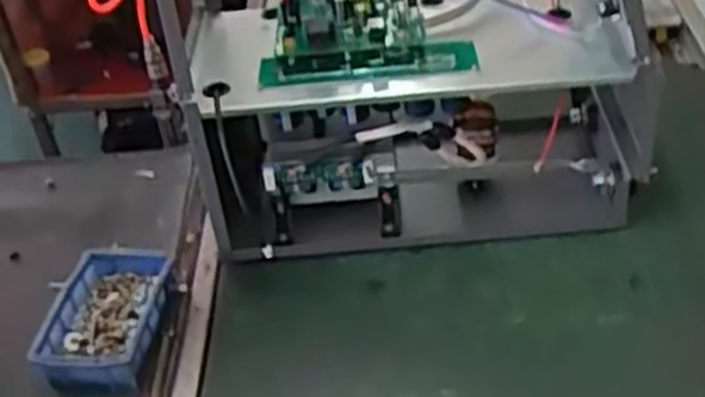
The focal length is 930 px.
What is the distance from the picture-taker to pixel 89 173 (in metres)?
1.120

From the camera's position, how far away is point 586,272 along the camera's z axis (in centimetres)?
90.6

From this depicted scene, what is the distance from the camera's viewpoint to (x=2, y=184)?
3.632ft

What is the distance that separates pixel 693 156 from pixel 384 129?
34.7 cm

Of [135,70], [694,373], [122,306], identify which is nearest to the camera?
[694,373]

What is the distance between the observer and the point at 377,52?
88.9 centimetres

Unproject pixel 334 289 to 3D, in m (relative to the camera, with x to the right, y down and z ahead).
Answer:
(-0.017, 0.091, 0.931)

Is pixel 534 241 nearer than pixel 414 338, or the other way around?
pixel 414 338

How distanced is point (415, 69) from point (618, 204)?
0.260 metres

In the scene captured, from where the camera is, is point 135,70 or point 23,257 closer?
point 23,257

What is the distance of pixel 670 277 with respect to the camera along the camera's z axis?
88.6cm

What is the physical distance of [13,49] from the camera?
6.635ft

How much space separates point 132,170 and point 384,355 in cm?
42.7

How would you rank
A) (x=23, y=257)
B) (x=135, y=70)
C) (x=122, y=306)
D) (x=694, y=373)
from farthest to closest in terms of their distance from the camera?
(x=135, y=70) → (x=23, y=257) → (x=122, y=306) → (x=694, y=373)

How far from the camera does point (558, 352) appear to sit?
2.774ft

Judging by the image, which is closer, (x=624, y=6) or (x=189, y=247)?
(x=624, y=6)

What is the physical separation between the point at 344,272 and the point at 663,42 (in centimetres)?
65.7

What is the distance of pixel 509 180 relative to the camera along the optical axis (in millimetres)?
963

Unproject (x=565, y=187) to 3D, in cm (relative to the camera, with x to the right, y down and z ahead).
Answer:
(22.3, -1.2, 95.7)

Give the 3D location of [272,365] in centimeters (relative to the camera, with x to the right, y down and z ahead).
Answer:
(-7.2, 15.4, 86.5)

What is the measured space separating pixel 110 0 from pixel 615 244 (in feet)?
2.141

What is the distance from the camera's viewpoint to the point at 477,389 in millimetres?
819

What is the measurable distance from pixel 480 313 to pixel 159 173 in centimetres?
45.0
